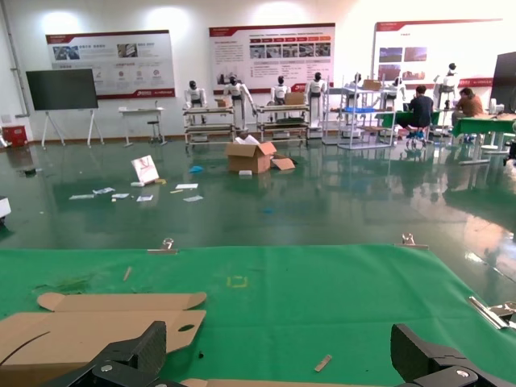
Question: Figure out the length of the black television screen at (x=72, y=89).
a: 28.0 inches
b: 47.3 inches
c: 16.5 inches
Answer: b

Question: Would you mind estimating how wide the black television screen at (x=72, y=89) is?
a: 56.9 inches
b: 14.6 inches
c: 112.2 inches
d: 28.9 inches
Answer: d

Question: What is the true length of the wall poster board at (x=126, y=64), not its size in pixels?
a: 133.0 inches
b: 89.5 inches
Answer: b

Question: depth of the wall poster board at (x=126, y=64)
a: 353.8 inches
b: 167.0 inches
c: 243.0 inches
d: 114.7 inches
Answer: c

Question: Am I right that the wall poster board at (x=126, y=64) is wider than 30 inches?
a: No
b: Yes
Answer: b

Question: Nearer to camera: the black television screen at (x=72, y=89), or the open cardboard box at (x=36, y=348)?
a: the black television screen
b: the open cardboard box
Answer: b

